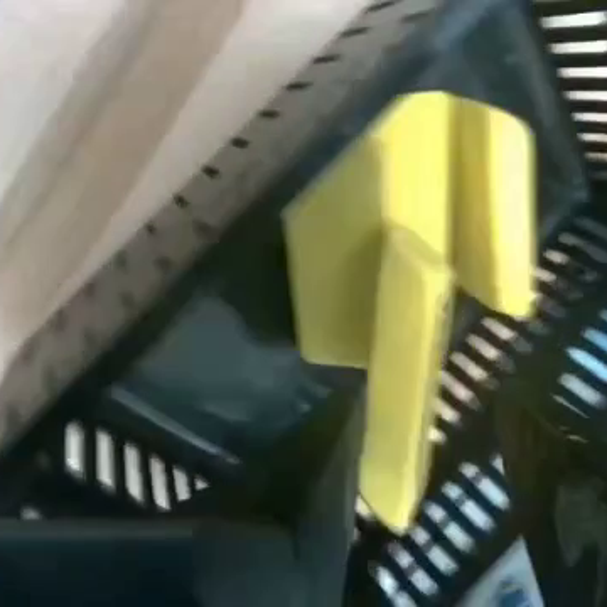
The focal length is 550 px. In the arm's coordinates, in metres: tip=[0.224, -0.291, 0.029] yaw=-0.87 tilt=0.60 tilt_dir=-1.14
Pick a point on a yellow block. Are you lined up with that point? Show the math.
Yellow block: at (412, 253)
Where the gripper would land if lowered vertically: (352, 333)
Error right in the picture ≈ 0.006 m
Error up in the picture ≈ 0.025 m
Picture right, in the arm's axes = (cos(yaw), sin(yaw)) = (cos(-0.87), sin(-0.87)) = (0.645, -0.764)
Picture up, in the arm's axes = (-sin(yaw), cos(yaw)) = (0.764, 0.645)
Move = error right × picture right + error up × picture up = 0.006 × (0.645, -0.764) + 0.025 × (0.764, 0.645) = (0.023, 0.012) m
Goal = tip + move = (0.224, -0.291) + (0.023, 0.012) = (0.247, -0.279) m
Length of the move = √(0.023² + 0.012²) = 0.026 m
Lined up (within 0.02 m)? 0.026 ≥ 0.02, so no
